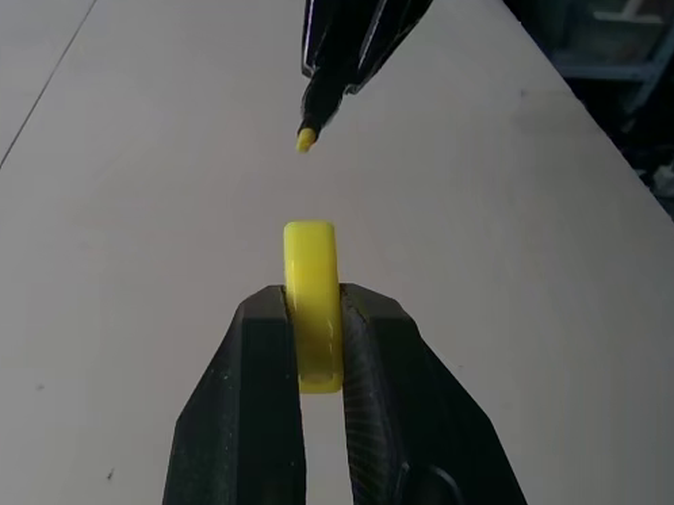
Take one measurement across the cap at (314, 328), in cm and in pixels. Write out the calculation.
Physical span ≈ 3.2 cm
Edge pixels: (307, 221), (319, 393)
Apparent span = √((319 − 307)² + (393 − 221)²) = 172 px
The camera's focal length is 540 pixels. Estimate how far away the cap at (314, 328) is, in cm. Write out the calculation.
Depth = focal length × physical span ÷ apparent span = 540 × 3.2 ÷ 172 = 10.0 cm
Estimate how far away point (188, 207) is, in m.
0.289
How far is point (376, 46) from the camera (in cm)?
14.3
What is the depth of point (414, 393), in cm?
6.7
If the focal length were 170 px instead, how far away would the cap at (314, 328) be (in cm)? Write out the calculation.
Depth = focal length × physical span ÷ apparent span = 170 × 3.2 ÷ 172 = 3.2 cm
